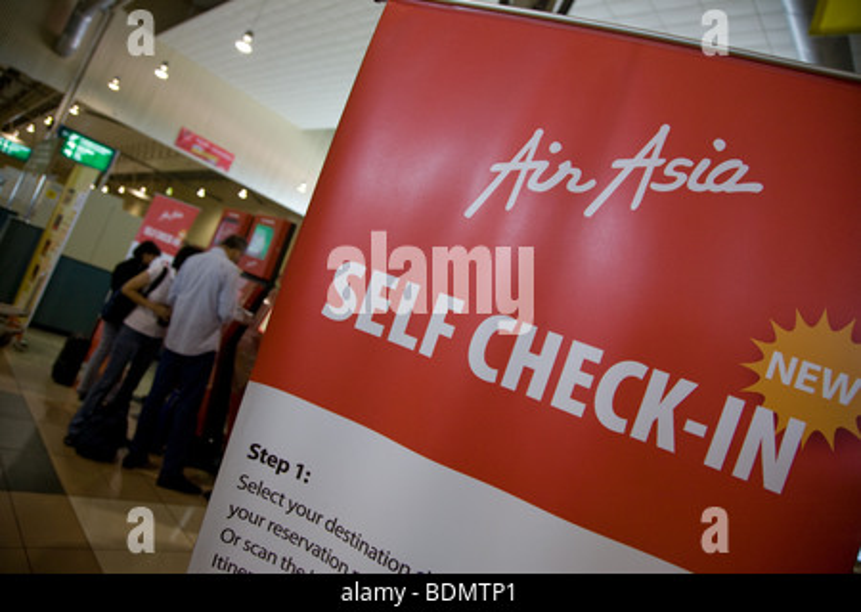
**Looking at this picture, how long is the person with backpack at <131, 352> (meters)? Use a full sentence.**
From one end to the other, the person with backpack at <131, 352> is roughly 1.50 m.

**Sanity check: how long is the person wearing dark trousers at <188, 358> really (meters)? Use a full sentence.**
The longest side of the person wearing dark trousers at <188, 358> is approximately 1.58 m.

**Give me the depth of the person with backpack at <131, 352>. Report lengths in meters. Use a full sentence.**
Measured from the camera, the person with backpack at <131, 352> is 3.72 m away.

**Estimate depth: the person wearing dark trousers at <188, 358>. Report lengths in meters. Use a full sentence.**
The camera is separated from the person wearing dark trousers at <188, 358> by 3.47 m.

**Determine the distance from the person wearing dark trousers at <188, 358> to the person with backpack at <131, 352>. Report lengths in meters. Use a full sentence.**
Taking depth into account, the person wearing dark trousers at <188, 358> and the person with backpack at <131, 352> are 0.55 m apart.

